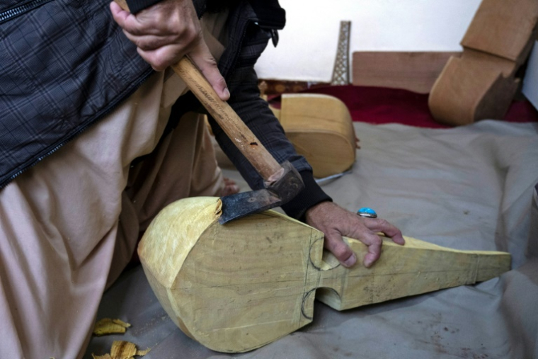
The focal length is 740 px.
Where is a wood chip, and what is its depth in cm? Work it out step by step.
Pixel: (110, 326)
Edge pixels: (93, 328), (130, 325)
Span in the image = sqrt((130 - 93)^2 + (328 - 325)^2) = 37 px
Real span: about 6.0 cm
Distance from the camera = focal length * real span / span in the image = 740 * 6.0 / 37 = 120.0 cm
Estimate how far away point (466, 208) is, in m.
1.61
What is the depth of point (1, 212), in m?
1.06
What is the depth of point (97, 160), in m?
1.13
